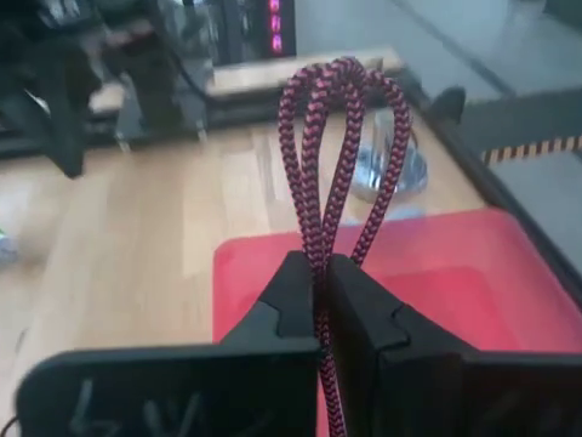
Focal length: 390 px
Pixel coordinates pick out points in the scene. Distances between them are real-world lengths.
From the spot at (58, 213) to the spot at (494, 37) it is 129.4 in.
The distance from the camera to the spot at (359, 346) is 2.8 in.
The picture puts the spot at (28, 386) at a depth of 1.4 in.
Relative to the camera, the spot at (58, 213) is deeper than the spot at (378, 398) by 15.8 in.
